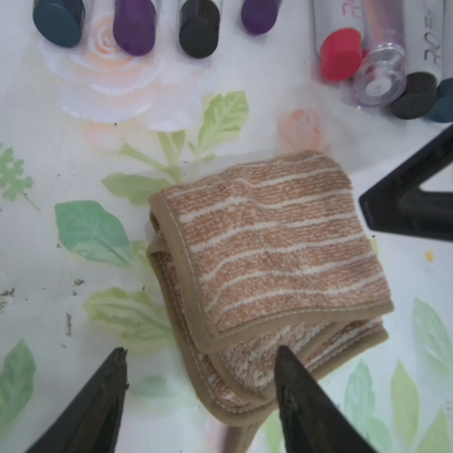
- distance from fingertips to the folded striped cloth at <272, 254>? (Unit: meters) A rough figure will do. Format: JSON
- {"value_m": 0.06}
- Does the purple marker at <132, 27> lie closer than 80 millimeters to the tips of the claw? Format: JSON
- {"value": false}
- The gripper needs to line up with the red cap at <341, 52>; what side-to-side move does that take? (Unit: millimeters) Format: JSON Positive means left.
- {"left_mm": -99}
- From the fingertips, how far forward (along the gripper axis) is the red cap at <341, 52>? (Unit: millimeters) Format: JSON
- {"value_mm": 154}
